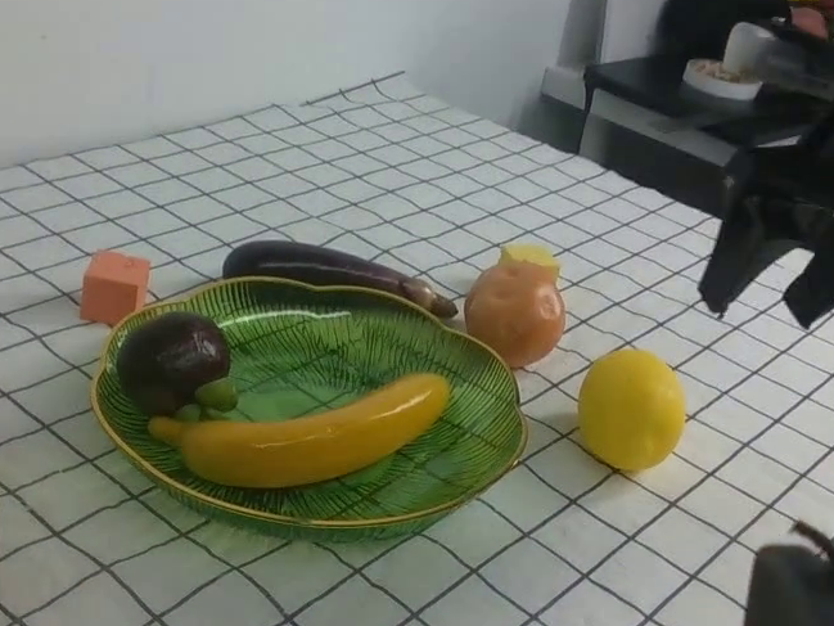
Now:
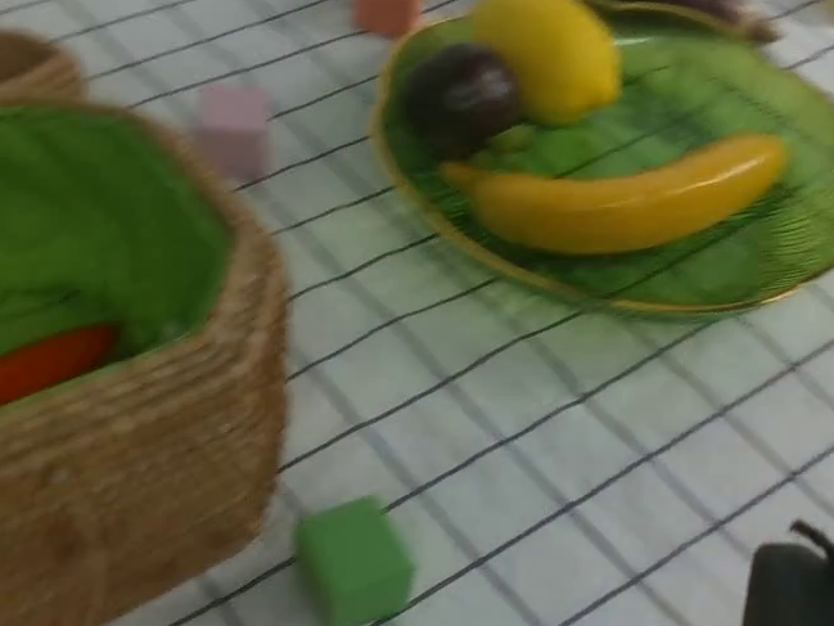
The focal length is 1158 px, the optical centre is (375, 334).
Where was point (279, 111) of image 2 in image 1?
[4, 391]
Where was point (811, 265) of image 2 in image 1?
[483, 483]
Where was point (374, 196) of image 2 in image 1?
[91, 460]
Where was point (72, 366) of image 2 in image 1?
out of view
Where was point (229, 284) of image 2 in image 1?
out of view
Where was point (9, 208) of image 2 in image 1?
out of view
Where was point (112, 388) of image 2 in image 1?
out of view
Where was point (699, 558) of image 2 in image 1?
out of view
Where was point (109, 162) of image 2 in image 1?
out of view
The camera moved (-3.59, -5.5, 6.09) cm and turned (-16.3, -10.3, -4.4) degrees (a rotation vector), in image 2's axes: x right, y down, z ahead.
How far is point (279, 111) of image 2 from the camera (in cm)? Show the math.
Same point in image 1: (4, 391)
Lens distortion: small
With the camera's turn undone = (4, 391) rotated by (16.3, 10.3, 4.4) degrees = (226, 39)
Disparity in y = 39 − 111 = -72 px
Pixels from centre = 39 − 334 = -295 px
Depth = (focal length × move down − pixels from centre × move ahead) / disparity = (1158 × (-5.5) − (-295) × 6.09) / (-72) = (-6369 − (-1796.55)) / (-72) = -4572.45 / (-72) = 63.5 cm
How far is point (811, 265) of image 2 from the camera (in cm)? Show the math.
Same point in image 1: (483, 483)
Lens distortion: small
With the camera's turn undone = (483, 483) rotated by (16.3, 10.3, 4.4) degrees = (701, 167)
Disparity in x = 701 − 811 = -110 px
Pixels from centre = 701 − 375 = 326 px
Depth = (focal length × move right − pixels from centre × move ahead) / disparity = (1158 × (-3.59) − 326 × 6.09) / (-110) = (-4157.22 − 1985.34) / (-110) = -6142.56 / (-110) = 55.8 cm
